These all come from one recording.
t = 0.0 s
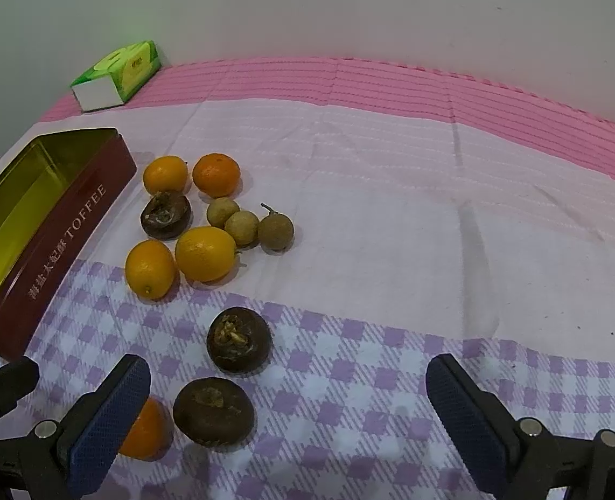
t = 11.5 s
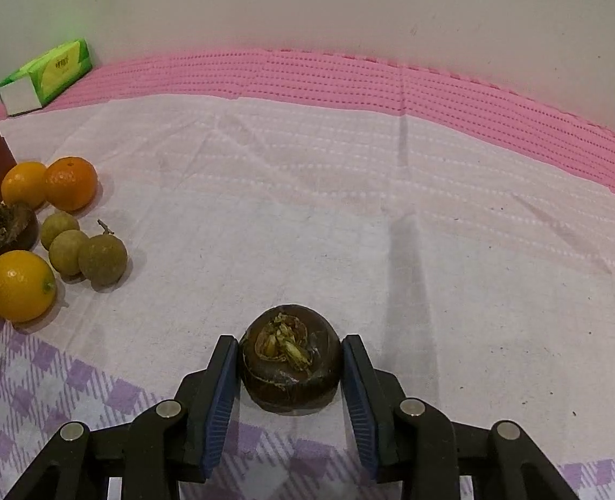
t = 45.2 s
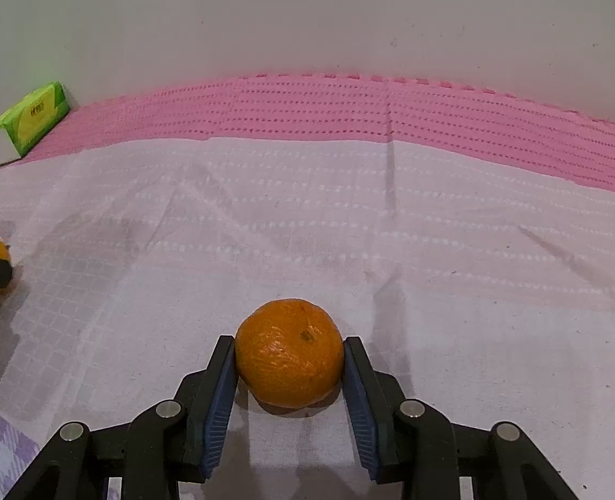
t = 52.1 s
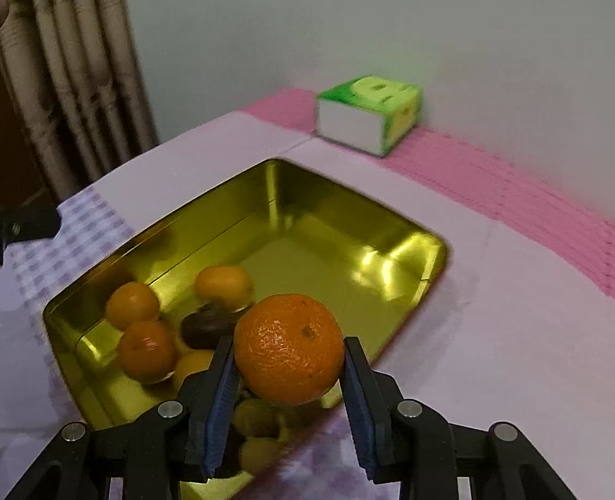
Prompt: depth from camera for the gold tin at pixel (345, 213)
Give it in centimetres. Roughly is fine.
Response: 27 cm.

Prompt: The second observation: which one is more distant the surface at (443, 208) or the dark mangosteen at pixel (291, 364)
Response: The surface at (443, 208).

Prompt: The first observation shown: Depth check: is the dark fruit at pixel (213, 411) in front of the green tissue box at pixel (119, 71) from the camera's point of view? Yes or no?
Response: Yes.

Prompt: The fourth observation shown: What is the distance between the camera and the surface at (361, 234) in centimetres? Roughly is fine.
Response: 27 cm.

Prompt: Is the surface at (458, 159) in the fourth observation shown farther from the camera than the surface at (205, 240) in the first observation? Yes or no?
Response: Yes.

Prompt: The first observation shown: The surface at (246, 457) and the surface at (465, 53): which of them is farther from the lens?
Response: The surface at (465, 53).

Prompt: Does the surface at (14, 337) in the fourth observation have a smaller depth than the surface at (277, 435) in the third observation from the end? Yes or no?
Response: No.

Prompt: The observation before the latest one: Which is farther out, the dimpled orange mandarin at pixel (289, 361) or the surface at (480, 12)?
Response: The surface at (480, 12).

